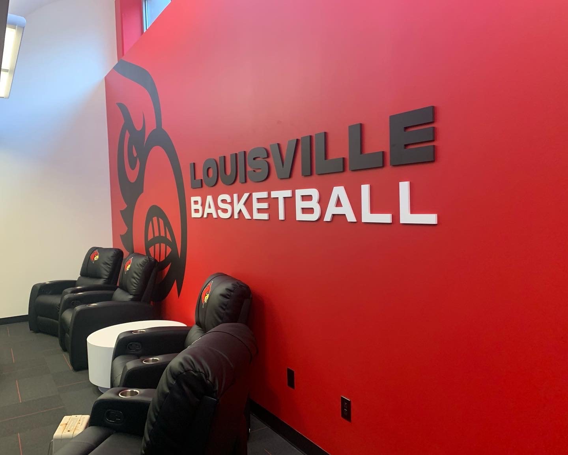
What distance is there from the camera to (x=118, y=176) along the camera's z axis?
5.69 meters

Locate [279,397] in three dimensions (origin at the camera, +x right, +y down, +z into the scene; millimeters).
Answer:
(-30, 1116, 2680)

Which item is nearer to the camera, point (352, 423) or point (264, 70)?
point (352, 423)

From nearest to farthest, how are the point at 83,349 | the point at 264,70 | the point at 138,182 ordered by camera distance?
the point at 264,70 < the point at 83,349 < the point at 138,182

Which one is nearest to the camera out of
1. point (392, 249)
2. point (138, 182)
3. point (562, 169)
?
point (562, 169)

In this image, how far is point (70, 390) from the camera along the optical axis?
3.40 meters

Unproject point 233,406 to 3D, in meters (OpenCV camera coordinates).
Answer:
(-0.19, 0.69, 1.57)

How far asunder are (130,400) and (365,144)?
1.67 metres

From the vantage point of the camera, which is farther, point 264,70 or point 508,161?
point 264,70

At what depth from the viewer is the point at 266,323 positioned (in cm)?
274

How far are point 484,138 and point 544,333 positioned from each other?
71 cm

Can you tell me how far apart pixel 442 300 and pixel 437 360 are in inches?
10.2

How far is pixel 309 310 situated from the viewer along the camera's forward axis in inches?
94.3

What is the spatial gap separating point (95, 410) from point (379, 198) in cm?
171

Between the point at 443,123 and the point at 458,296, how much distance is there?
0.69 metres

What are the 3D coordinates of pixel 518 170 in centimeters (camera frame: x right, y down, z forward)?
(81, -20, 141)

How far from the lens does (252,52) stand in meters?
2.75

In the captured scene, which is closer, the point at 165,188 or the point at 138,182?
the point at 165,188

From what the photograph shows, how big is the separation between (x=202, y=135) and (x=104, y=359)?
6.35 ft

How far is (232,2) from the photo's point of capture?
2.92 m

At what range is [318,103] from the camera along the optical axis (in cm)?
223

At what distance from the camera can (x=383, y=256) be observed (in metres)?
1.92

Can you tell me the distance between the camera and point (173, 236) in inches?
165
